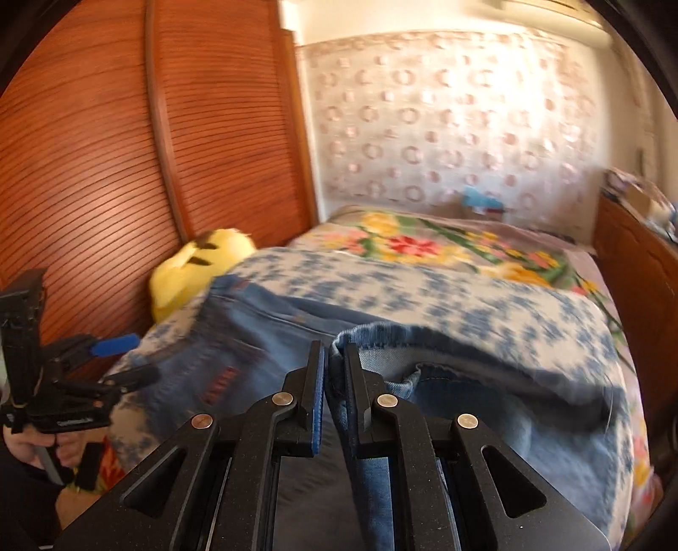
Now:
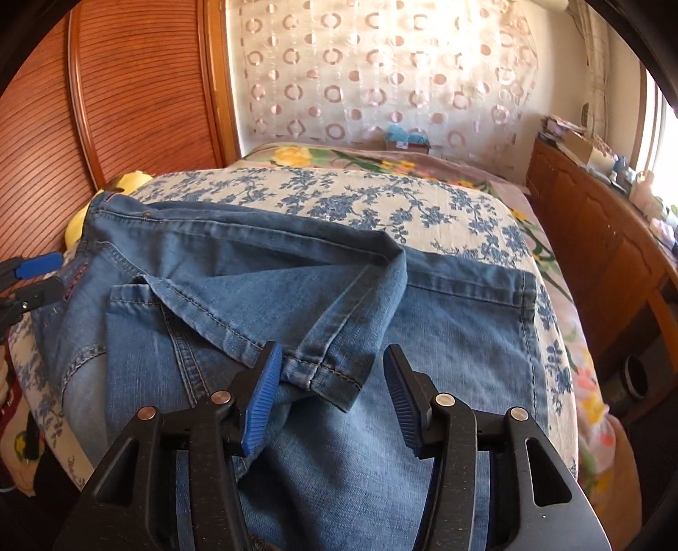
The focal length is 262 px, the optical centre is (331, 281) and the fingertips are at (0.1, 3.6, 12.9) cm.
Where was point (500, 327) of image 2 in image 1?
[597, 433]
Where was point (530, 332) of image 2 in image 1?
[613, 433]
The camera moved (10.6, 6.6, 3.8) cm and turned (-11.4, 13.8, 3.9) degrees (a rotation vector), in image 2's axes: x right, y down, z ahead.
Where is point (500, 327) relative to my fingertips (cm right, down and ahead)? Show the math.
In image 1: (597, 433)
Lens distortion: too large to triangulate
Depth ≈ 15.7 cm
Right of the camera ≈ 12.0 cm
Down from the camera ≈ 3.3 cm
Offset = (right, down, depth) − fingertips = (12.0, 3.3, 15.7) − (0.1, 3.6, 12.9) = (11.9, -0.3, 2.8) cm
Between the fingers? no
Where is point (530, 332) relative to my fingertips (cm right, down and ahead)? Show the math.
In image 1: (613, 433)
Lens distortion: too large to triangulate
Depth ≈ 15.5 cm
Right of the camera ≈ 15.2 cm
Down from the camera ≈ 3.9 cm
Offset = (right, down, depth) − fingertips = (15.2, 3.9, 15.5) − (0.1, 3.6, 12.9) = (15.1, 0.3, 2.6) cm
Between the fingers? no
